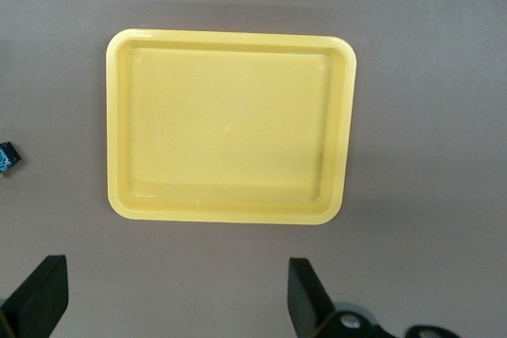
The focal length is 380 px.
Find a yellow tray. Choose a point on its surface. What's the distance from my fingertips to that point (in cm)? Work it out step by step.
Where the fingertips would meet: at (182, 266), depth: about 16.4 cm
Yellow tray: at (229, 122), depth: about 54.0 cm
Ahead = object depth - fingertip depth = 54.0 - 16.4 = 37.6 cm
Right of the fingertips: about 4.3 cm
Down from the fingertips: about -7.0 cm
Distance = sqrt(ahead^2 + right^2 + down^2) = sqrt(37.6^2 + 4.3^2 + (-7.0)^2) = 38.5 cm
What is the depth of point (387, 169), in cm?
55.4
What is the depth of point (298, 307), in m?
0.131
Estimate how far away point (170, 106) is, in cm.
53.5
